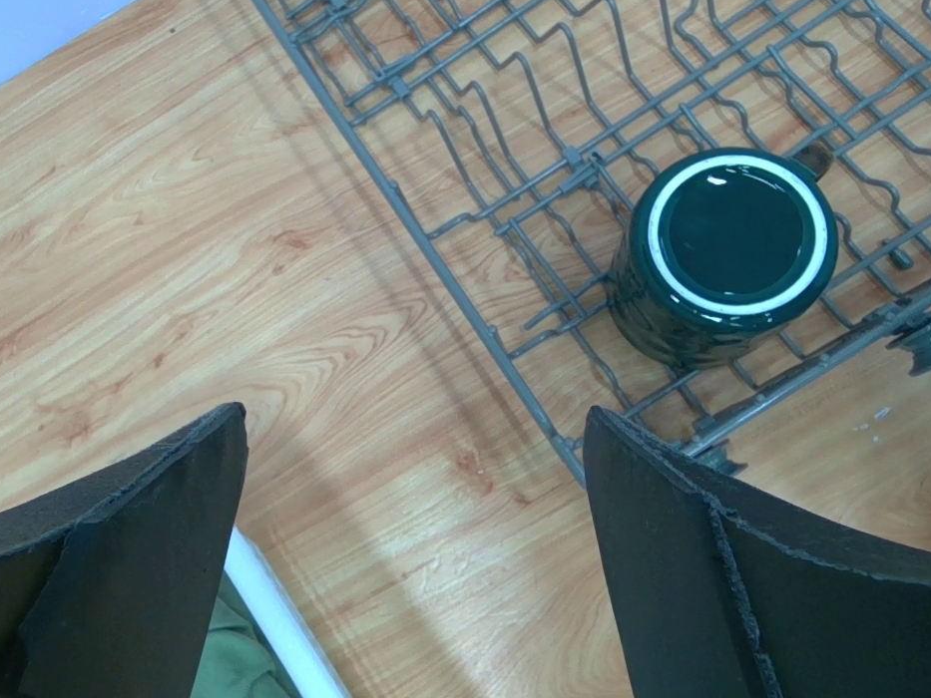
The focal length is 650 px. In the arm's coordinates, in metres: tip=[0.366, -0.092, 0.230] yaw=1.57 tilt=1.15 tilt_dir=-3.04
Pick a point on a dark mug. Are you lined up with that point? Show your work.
Dark mug: pixel (724, 257)
Spot straight below the gripper: (503, 480)
Gap right in the picture ≈ 0.103 m
Gap up in the picture ≈ 0.084 m
Picture right, in the arm's axes = (cos(yaw), sin(yaw)) = (cos(1.57), sin(1.57)) = (0.001, 1.000)
Picture up, in the arm's axes = (-sin(yaw), cos(yaw)) = (-1.000, 0.001)
Move = gap right × picture right + gap up × picture up = 0.103 × (0.001, 1.000) + 0.084 × (-1.000, 0.001) = (-0.084, 0.103) m
New position = tip + move = (0.366, -0.092) + (-0.084, 0.103) = (0.282, 0.011) m
Distance to move = √((-0.084)² + 0.103²) = 0.133 m
Lined up (within 0.02 m)? 0.133 ≥ 0.02, so no
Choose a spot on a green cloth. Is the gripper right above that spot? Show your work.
Green cloth: pixel (241, 671)
Spot straight below the gripper: (503, 480)
Gap right in the picture ≈ -0.126 m
Gap up in the picture ≈ -0.095 m
Picture right, in the arm's axes = (cos(yaw), sin(yaw)) = (cos(1.57), sin(1.57)) = (0.001, 1.000)
Picture up, in the arm's axes = (-sin(yaw), cos(yaw)) = (-1.000, 0.001)
Move = gap right × picture right + gap up × picture up = -0.126 × (0.001, 1.000) + (-0.095) × (-1.000, 0.001) = (0.095, -0.126) m
New position = tip + move = (0.366, -0.092) + (0.095, -0.126) = (0.461, -0.218) m
Distance to move = √(0.095² + (-0.126)²) = 0.158 m
Lined up (within 0.02 m)? 0.158 ≥ 0.02, so no
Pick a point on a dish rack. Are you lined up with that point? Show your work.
Dish rack: pixel (516, 93)
Spot straight below the gripper: (503, 480)
Gap right in the picture ≈ 0.016 m
Gap up in the picture ≈ 0.235 m
Picture right, in the arm's axes = (cos(yaw), sin(yaw)) = (cos(1.57), sin(1.57)) = (0.001, 1.000)
Picture up, in the arm's axes = (-sin(yaw), cos(yaw)) = (-1.000, 0.001)
Move = gap right × picture right + gap up × picture up = 0.016 × (0.001, 1.000) + 0.235 × (-1.000, 0.001) = (-0.235, 0.016) m
New position = tip + move = (0.366, -0.092) + (-0.235, 0.016) = (0.131, -0.076) m
Distance to move = √((-0.235)² + 0.016²) = 0.236 m
Lined up (within 0.02 m)? 0.236 ≥ 0.02, so no
